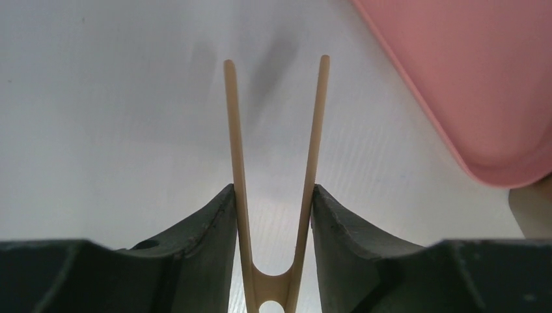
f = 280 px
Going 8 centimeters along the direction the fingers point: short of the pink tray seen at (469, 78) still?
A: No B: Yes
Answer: A
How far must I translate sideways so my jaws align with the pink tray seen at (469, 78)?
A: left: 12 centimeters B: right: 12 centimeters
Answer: B
